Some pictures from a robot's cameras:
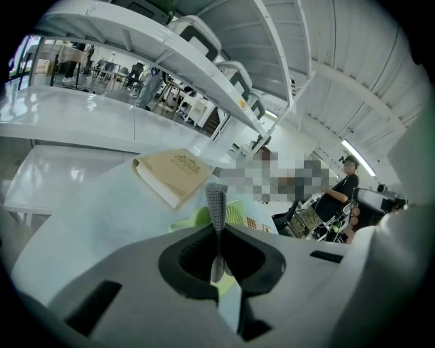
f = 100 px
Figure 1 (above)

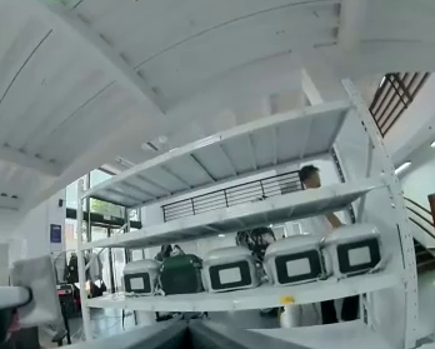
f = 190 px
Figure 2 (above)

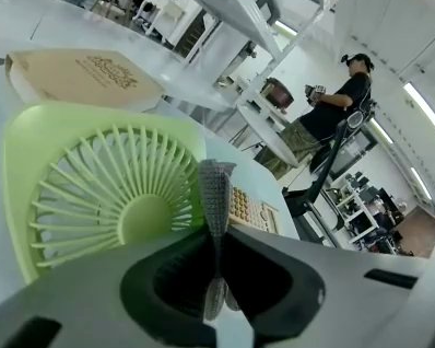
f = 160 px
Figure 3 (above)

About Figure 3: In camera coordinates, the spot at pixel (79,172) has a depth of 6.4cm.
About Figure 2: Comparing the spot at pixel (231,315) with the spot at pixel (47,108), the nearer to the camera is the spot at pixel (47,108).
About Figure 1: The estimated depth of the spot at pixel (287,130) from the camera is 370.0cm.
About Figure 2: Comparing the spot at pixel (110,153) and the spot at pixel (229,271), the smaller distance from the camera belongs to the spot at pixel (229,271).
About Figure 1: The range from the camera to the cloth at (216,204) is 9.4cm.
